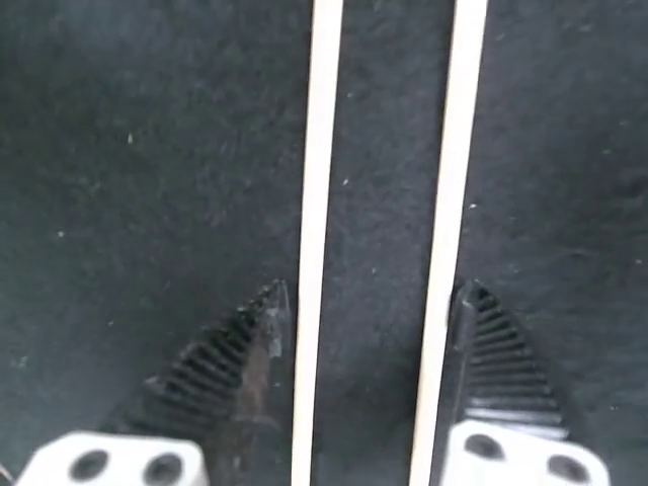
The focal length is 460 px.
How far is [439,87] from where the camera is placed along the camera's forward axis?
0.108 metres

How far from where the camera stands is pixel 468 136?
0.365ft

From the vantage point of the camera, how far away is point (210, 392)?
0.092 m

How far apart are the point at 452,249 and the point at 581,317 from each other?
0.141 feet

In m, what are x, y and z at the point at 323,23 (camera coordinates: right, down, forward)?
(0.001, -0.047, 0.102)

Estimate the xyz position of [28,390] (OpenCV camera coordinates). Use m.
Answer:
(-0.086, 0.046, 0.137)

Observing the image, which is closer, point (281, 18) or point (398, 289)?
point (281, 18)

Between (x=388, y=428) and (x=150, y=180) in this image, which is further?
(x=388, y=428)

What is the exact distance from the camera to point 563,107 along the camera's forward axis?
4.27 inches

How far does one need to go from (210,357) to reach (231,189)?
0.041 m

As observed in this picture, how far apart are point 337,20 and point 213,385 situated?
8.3 centimetres

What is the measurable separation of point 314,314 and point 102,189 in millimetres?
64

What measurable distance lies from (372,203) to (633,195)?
0.216ft

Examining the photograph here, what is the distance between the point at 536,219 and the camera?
118 mm

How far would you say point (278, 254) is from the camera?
122 mm

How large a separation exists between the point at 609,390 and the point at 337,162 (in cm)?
10.7

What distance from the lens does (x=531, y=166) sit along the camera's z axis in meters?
0.113

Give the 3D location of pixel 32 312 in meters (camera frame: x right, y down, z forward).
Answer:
(-0.079, 0.021, 0.127)

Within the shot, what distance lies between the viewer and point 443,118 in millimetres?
110

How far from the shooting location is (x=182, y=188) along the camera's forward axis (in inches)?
4.51

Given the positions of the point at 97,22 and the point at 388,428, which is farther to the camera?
the point at 388,428
